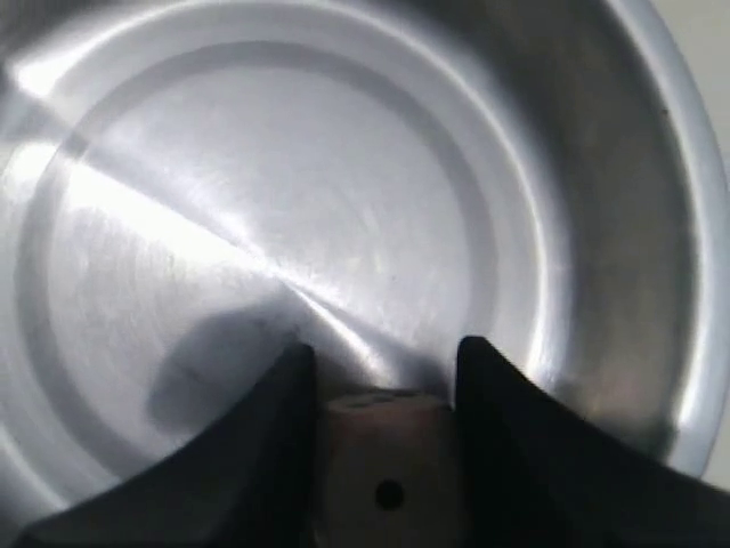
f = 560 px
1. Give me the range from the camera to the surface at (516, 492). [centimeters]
About 7.6 cm from the camera.
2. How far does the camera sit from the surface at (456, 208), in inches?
Roughly 5.9 in.
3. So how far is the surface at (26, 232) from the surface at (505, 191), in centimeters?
Looks like 12.0 cm.
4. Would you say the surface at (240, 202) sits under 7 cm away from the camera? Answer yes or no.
no
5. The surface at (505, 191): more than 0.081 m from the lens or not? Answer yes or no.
yes
